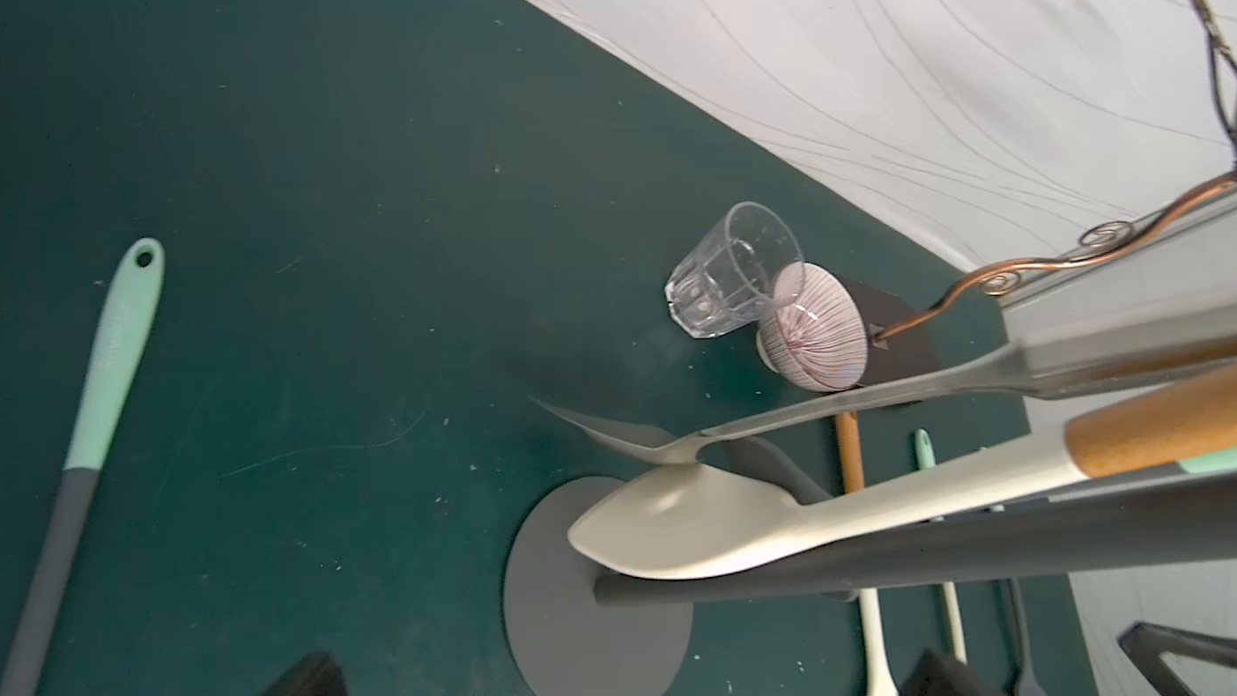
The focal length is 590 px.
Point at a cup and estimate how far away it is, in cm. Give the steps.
Position in the image: (729, 281)
Edges: (688, 333), (788, 228)
Size in pixels = √((788 - 688)² + (333 - 228)²) = 145 px
Physical size ≈ 11.2 cm
Depth = focal length × physical size / size in pixels = 590 × 11.2 / 145 = 45.6 cm
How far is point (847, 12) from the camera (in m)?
0.548
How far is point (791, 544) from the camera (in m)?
0.240
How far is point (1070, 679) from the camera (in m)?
0.641
